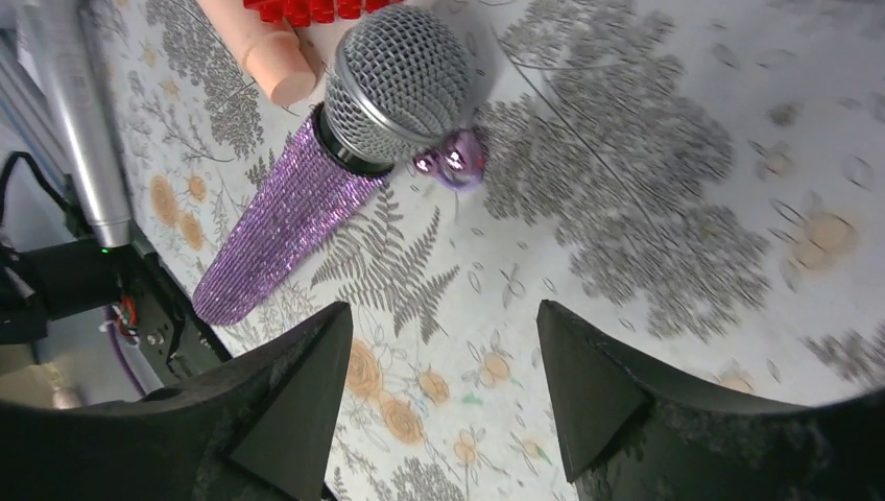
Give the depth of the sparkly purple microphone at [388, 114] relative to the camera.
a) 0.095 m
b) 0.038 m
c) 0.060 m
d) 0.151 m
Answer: d)
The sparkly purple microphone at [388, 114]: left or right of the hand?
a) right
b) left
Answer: b)
